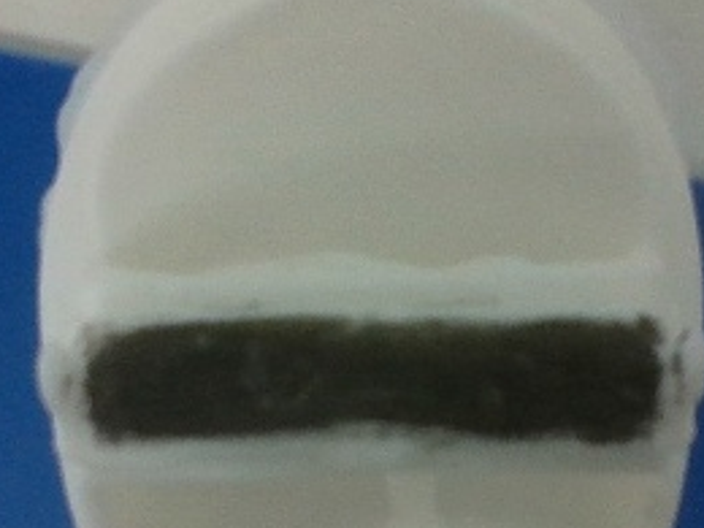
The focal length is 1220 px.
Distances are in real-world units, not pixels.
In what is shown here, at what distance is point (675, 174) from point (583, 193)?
66 millimetres

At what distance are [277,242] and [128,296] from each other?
0.012 metres

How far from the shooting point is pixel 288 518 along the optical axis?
0.303 ft

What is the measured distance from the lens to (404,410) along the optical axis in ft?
0.299

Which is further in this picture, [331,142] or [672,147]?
[672,147]

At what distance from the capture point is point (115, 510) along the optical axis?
0.094 meters

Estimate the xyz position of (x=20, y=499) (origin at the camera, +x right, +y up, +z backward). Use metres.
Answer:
(-0.044, -0.031, -0.162)

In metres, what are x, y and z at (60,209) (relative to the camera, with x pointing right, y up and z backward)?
(-0.024, 0.004, -0.100)

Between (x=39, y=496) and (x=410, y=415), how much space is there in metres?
0.086

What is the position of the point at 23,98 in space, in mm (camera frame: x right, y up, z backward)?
(-40, 20, -149)

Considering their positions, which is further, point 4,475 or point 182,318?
point 4,475

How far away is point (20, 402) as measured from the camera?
0.518 feet

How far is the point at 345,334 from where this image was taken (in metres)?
0.091

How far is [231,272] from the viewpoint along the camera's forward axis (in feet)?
0.306

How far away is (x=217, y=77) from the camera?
0.098m

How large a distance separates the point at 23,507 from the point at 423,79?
0.094m

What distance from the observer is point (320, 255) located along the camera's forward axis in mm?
94

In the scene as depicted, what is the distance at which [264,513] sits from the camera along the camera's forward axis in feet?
0.304

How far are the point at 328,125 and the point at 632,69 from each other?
72mm

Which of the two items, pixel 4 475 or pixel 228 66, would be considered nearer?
pixel 228 66
